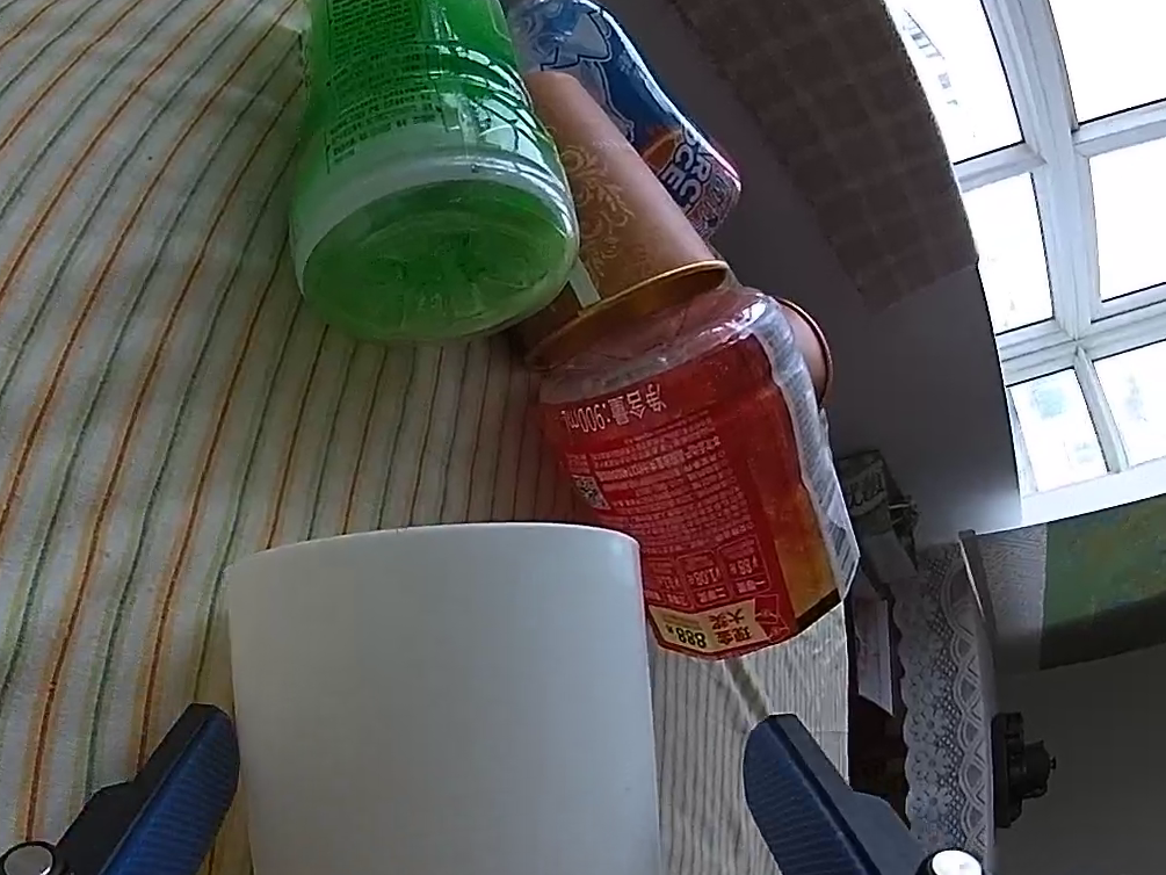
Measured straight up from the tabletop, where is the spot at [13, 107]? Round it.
about 0 centimeters
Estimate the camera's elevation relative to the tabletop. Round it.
about 13 centimeters
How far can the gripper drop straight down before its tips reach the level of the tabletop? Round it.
about 3 centimeters
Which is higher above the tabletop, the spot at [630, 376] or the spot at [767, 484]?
the spot at [767, 484]
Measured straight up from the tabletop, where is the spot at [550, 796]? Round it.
about 7 centimeters
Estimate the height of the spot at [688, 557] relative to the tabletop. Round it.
about 4 centimeters
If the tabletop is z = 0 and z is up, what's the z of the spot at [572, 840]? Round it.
about 7 centimeters
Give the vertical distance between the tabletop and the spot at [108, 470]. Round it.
about 0 centimeters
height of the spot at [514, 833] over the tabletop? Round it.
about 6 centimeters
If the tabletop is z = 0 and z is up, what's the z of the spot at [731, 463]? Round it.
about 6 centimeters
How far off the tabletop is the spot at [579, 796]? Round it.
about 7 centimeters
